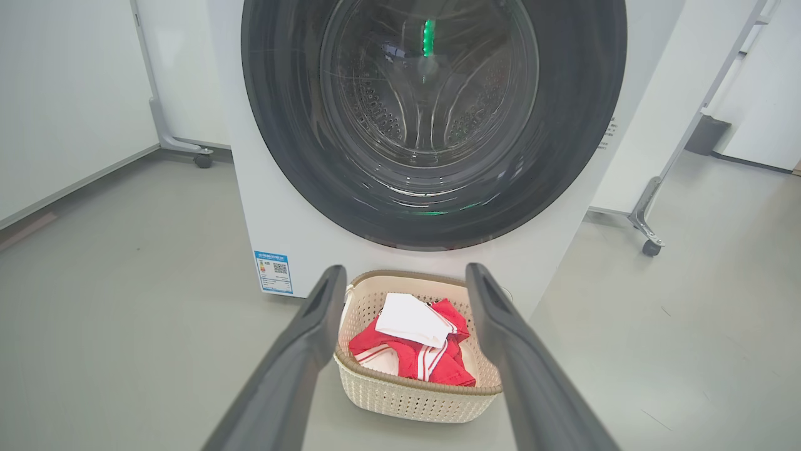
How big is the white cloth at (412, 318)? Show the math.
Real span ≈ 12.8 cm
Edge pixels: (383, 310), (456, 331)
Apparent span = √((456 - 383)² + (331 - 310)²) = 76 px
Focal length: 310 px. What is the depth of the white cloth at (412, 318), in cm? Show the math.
Distance = focal length × real span / apparent span = 310 × 12.8 / 76 = 52.2 cm
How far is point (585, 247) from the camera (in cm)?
101.6
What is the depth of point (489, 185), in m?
0.472
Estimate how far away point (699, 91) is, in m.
0.895
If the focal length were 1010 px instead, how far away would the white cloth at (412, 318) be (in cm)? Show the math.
Distance = focal length × real span / apparent span = 1010 × 12.8 / 76 = 170.1 cm
